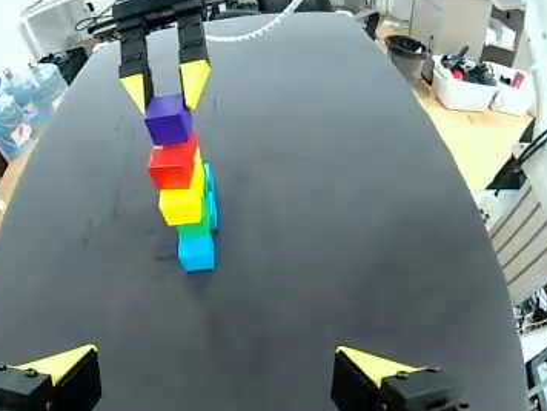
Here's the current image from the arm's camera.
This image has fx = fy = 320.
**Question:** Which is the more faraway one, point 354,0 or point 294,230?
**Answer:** point 354,0

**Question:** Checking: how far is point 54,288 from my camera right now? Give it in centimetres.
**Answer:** 30.4 cm

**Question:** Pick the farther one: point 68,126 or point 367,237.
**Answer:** point 68,126

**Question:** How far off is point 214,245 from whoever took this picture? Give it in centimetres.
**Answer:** 34.0 cm

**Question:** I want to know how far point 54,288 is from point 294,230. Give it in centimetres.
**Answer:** 28.7 cm

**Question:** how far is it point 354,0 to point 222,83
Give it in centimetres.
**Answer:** 255.3 cm

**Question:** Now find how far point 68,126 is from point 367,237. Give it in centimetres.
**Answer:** 53.3 cm

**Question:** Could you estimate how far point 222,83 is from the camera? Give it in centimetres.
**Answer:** 53.4 cm

